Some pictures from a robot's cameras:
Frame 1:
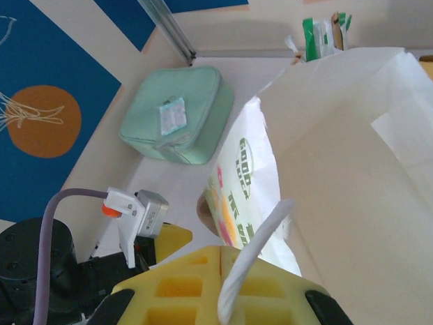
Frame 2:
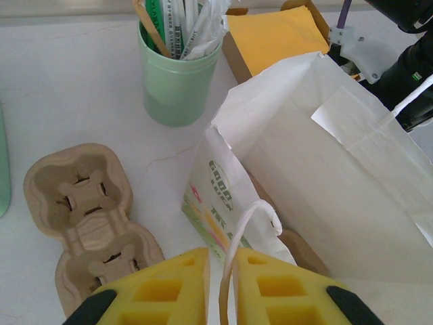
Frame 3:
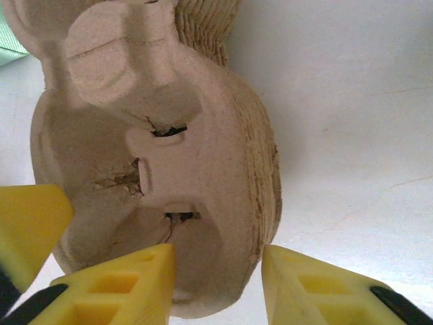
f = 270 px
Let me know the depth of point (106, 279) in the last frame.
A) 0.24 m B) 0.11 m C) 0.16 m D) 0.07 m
D
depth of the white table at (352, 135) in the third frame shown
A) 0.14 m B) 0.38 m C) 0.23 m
A
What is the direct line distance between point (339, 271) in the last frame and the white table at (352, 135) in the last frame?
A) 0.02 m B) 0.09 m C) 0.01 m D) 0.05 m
B
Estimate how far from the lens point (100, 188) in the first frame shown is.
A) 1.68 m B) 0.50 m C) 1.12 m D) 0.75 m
D
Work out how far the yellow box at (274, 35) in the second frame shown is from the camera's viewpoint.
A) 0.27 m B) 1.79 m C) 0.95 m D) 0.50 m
D
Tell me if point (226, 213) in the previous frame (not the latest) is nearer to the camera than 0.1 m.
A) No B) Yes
A
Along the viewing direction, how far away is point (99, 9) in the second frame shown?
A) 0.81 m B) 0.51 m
B
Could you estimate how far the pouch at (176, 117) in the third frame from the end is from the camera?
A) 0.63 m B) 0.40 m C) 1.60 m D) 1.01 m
A
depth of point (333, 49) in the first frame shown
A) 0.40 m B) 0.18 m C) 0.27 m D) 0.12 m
A
